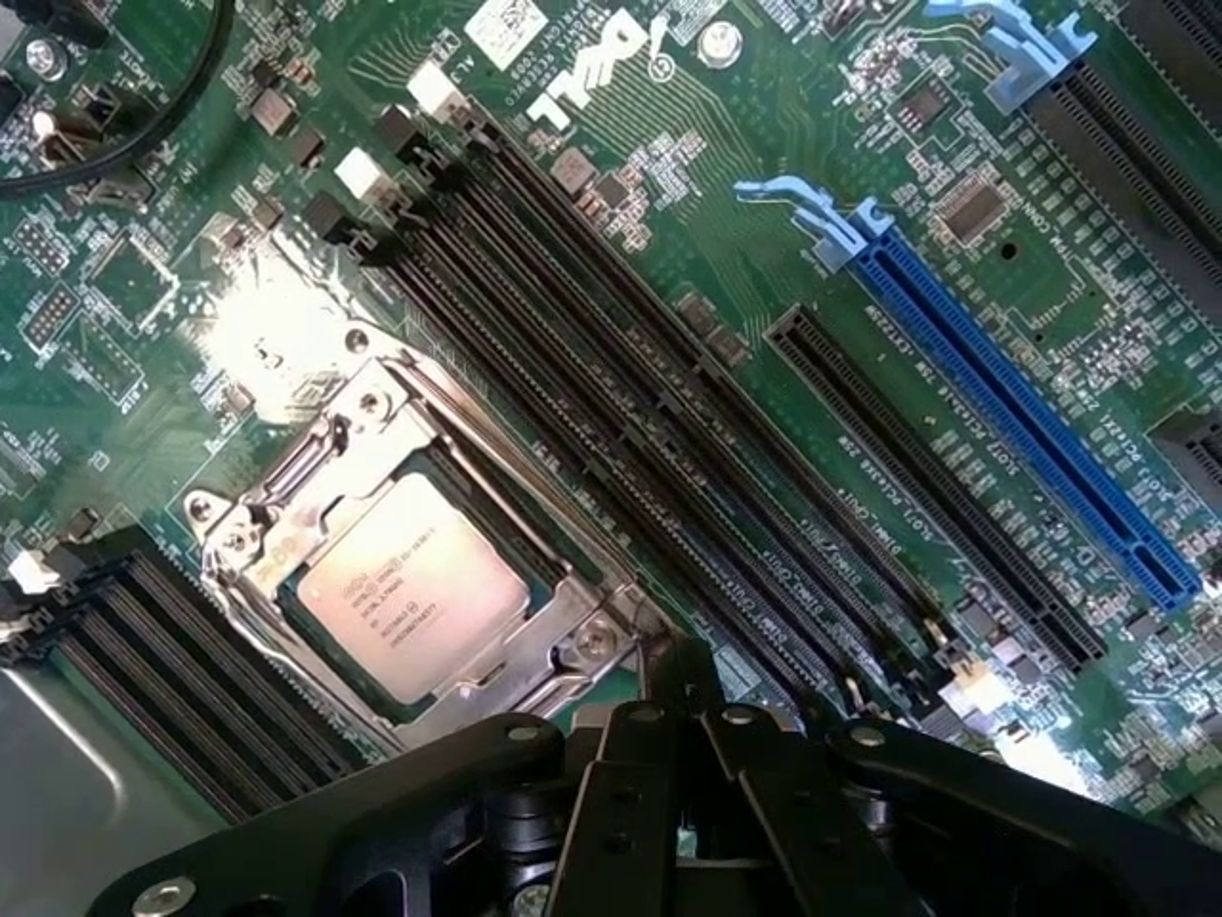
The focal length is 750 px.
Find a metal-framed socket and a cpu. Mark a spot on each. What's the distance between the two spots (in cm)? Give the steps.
Metal-framed socket: pixel (258, 556), depth ≈ 16.7 cm
Cpu: pixel (413, 583), depth ≈ 16.1 cm
Difference across the image ≈ 3.7 cm
Depth difference = 16.7 − 16.1 = 0.6 cm
Straight-line distance = √(difference across the image² + depth difference²) = √(3.7² + 0.6²) = 3.7 cm
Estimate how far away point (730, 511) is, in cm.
15.3
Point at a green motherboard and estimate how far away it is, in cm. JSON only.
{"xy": [762, 113], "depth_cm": 14.2}
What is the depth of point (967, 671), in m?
0.142
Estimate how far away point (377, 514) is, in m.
0.160
